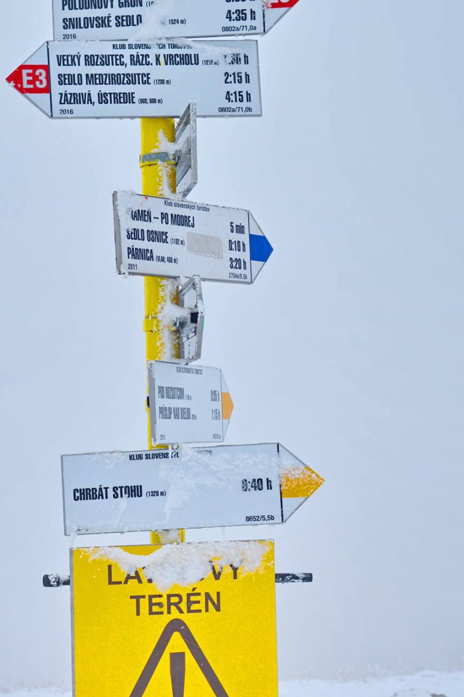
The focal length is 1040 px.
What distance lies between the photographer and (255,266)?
2.86 m

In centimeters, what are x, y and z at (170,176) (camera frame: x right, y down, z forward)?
(-17, -46, 276)

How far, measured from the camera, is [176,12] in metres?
2.74

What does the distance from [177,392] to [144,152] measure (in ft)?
2.19

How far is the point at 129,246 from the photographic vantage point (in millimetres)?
2530

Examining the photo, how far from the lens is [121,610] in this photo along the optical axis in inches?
101

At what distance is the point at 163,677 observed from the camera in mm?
2595

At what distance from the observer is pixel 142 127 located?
110 inches

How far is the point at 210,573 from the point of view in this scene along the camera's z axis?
2.62 m

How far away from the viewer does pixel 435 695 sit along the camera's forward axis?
5.19 meters

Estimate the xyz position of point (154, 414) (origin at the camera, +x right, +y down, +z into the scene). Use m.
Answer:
(-0.19, 0.16, 2.54)

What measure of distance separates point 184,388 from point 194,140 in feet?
2.04

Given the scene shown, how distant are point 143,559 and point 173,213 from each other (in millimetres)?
876

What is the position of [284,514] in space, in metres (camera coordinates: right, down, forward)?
(0.14, 0.43, 2.67)

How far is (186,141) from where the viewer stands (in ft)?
8.63

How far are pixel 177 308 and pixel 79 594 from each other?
0.77m

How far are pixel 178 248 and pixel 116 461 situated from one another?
0.56 m

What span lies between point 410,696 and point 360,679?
265 millimetres
